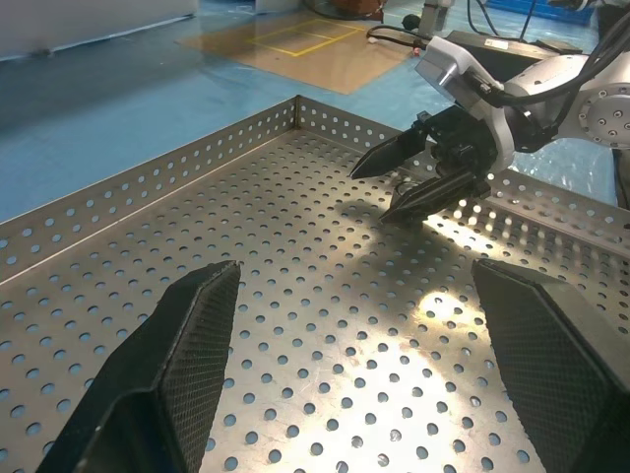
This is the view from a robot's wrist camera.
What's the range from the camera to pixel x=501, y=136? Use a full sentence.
Looking through the camera, pixel x=501, y=136 is about 27.6 centimeters away.

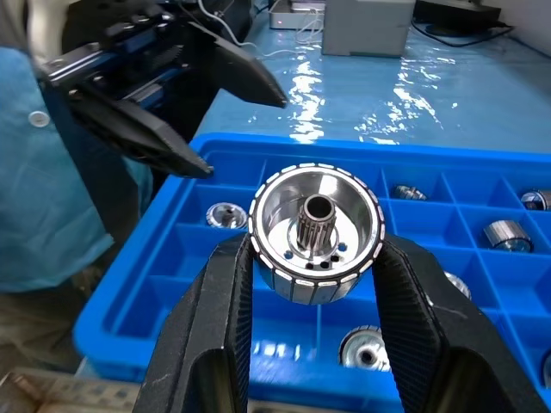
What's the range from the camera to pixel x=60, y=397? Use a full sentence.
Looking through the camera, pixel x=60, y=397 is about 18.5 centimeters away.

